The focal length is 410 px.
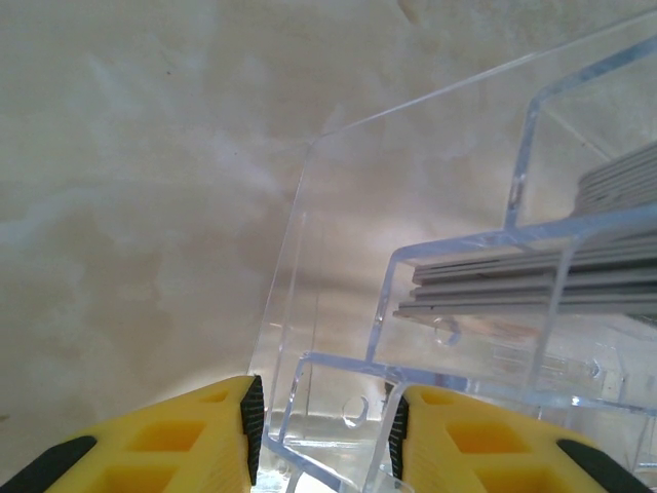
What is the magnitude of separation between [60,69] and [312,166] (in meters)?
0.063

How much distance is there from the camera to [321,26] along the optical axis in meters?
0.115

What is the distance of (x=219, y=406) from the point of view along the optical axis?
74 mm

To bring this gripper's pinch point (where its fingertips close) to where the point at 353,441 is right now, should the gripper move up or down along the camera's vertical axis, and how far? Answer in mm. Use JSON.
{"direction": "down", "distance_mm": 28}

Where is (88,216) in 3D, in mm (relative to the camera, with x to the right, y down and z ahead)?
(-51, -7, 88)

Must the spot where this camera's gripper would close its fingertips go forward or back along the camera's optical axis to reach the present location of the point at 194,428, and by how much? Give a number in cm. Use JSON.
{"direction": "back", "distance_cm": 2.4}

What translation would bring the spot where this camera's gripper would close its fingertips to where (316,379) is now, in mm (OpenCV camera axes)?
(-2, 5, 28)

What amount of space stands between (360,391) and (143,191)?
88mm

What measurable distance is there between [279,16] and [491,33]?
9.0cm

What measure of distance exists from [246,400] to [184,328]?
31 mm

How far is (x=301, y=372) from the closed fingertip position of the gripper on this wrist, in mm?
25

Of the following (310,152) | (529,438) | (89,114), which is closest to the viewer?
(529,438)

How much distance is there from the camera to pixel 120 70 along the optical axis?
0.295 feet

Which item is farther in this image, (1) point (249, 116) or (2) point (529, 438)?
(1) point (249, 116)

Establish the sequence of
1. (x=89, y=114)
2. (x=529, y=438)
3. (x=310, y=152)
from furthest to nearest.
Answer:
1. (x=310, y=152)
2. (x=89, y=114)
3. (x=529, y=438)

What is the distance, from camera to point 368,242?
0.127 metres

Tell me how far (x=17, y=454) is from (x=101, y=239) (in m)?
0.048

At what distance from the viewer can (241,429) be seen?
2.92 inches

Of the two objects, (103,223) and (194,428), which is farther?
(103,223)

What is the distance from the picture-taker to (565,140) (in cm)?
18.5

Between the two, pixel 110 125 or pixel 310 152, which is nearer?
pixel 110 125

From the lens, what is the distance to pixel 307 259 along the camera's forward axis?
0.117 m

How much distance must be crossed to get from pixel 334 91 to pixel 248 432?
3.67 inches

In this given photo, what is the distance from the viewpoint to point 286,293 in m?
0.114

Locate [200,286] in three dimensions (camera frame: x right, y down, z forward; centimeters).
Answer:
(-3.0, 0.9, 10.1)

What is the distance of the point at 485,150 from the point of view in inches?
6.04

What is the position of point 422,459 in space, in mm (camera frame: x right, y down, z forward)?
(16, 34, 65)
